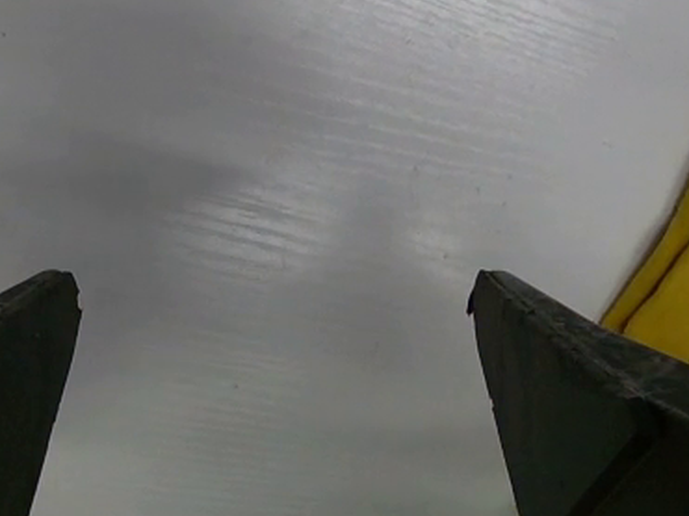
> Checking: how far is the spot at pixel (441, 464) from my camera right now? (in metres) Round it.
about 0.25 m
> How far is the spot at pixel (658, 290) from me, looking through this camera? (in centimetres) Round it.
about 25 cm
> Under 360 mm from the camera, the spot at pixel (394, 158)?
yes
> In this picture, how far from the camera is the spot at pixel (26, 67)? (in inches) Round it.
about 6 in
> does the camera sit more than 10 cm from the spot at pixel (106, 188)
yes
